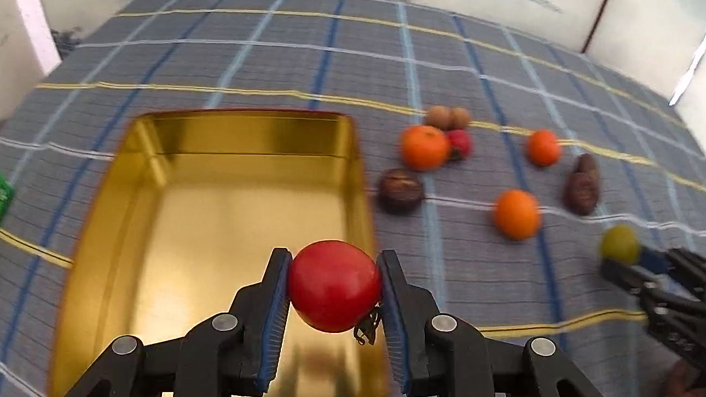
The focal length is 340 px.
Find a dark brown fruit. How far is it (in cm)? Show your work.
Location: (399, 189)
Edges: (377, 191), (424, 191)
Size in pixels = 424 - 377 = 47 px
Physical size: about 3.6 cm
Depth = focal length * physical size / size in pixels = 340 * 3.6 / 47 = 26.0 cm
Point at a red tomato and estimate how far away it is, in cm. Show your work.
Location: (332, 278)
Edges: (299, 252), (364, 315)
Size in pixels = sqrt((364 - 299)^2 + (315 - 252)^2) = 91 px
Physical size: about 2.9 cm
Depth = focal length * physical size / size in pixels = 340 * 2.9 / 91 = 10.8 cm
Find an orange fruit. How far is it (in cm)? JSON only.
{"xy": [518, 216], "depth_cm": 22.5}
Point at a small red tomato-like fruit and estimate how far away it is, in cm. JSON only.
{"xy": [460, 139], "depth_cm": 28.4}
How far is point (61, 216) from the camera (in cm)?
21.9
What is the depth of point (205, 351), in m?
0.064
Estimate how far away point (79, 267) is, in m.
0.154
